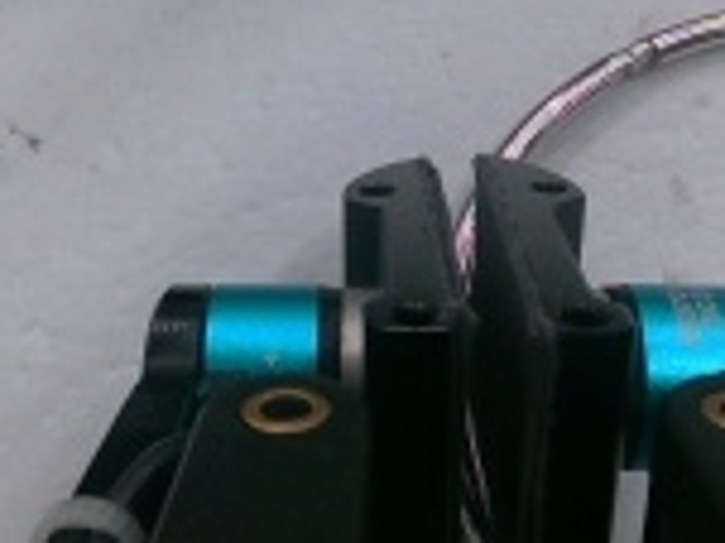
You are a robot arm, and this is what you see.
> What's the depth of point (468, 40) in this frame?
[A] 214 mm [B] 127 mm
[B] 127 mm
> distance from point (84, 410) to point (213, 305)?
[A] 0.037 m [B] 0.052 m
[A] 0.037 m
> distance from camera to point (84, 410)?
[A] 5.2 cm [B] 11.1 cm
[B] 11.1 cm
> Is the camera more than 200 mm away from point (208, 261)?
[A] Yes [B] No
[B] No
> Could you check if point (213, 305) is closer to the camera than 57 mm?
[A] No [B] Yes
[A] No
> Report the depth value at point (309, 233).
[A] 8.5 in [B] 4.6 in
[B] 4.6 in
